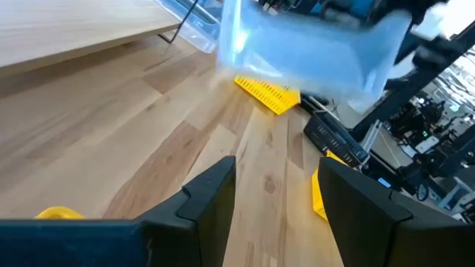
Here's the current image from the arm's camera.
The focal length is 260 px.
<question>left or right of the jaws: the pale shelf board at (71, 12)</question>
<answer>Left</answer>
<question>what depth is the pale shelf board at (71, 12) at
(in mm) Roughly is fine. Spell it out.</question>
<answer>Two hundred ninety millimetres</answer>
